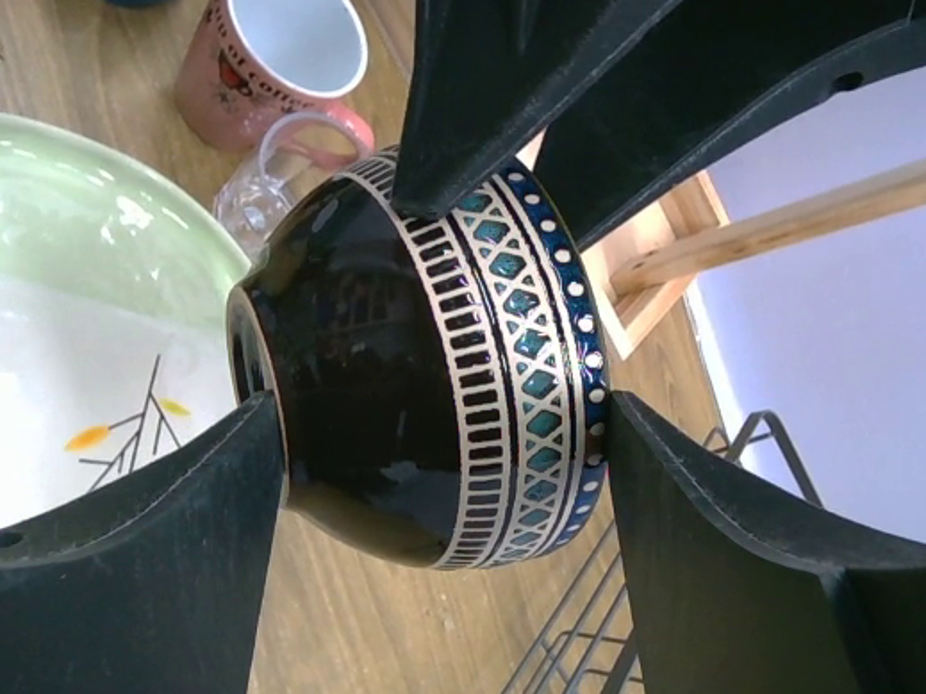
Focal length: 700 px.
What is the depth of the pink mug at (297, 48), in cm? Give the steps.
Actual size ≈ 8.1 cm
Opposite edges: (187, 50), (365, 48)
Size in the image = sqrt((365 - 187)^2 + (50 - 48)^2) = 178 px
Depth = focal length * actual size / size in the image = 700 * 8.1 / 178 = 31.9 cm
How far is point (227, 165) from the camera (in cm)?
36.6
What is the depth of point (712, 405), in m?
0.64
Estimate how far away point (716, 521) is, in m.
0.08
